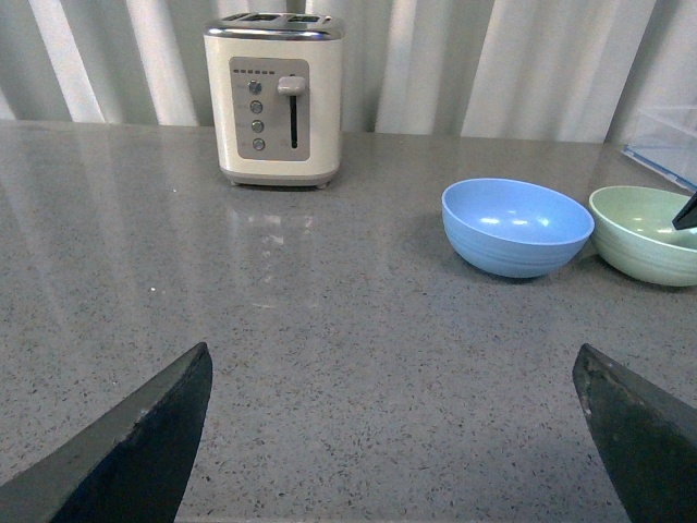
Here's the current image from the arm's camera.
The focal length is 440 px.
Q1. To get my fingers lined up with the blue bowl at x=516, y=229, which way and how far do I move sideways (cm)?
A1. Around 16.3 centimeters right.

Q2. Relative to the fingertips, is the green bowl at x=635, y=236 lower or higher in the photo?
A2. The green bowl at x=635, y=236 is higher in the photo.

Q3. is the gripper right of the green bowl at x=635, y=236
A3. No

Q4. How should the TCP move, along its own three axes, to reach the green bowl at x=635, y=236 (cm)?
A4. Go 23.1 centimeters right, 8.8 centimeters down and 24.6 centimeters forward.

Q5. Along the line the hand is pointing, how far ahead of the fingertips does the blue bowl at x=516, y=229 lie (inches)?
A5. About 12.8 inches.

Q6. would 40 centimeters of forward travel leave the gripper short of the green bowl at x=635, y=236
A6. No

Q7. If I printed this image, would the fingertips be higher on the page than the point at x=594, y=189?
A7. No.

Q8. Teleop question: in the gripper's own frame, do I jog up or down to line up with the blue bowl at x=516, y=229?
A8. In the tool frame, pointing straight at the blue bowl at x=516, y=229 requires the gripper to move down.

